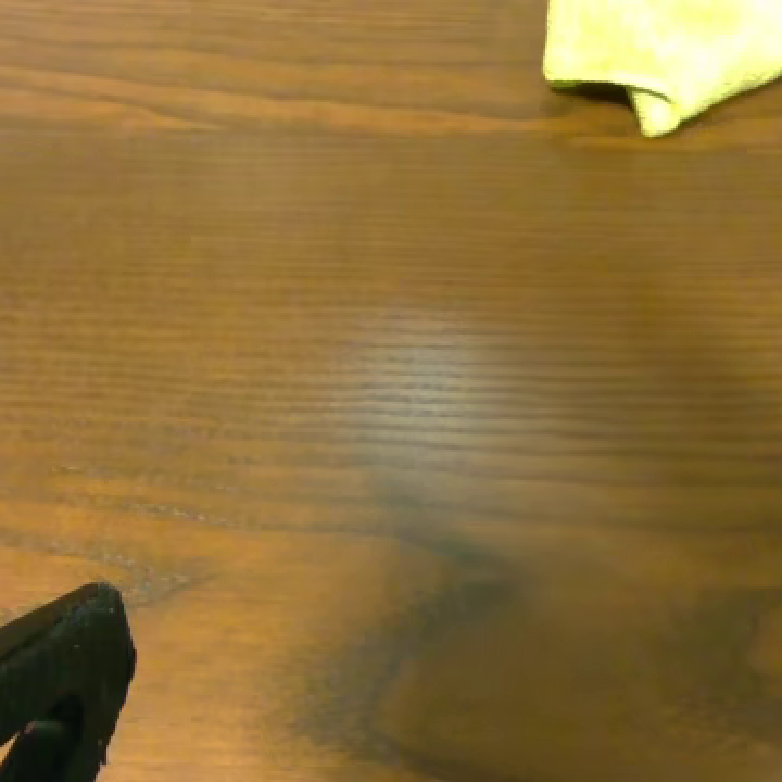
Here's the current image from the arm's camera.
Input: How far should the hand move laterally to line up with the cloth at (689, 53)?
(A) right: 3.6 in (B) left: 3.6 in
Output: (A) right: 3.6 in
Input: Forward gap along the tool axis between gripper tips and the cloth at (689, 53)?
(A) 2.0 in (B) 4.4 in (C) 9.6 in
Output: (C) 9.6 in
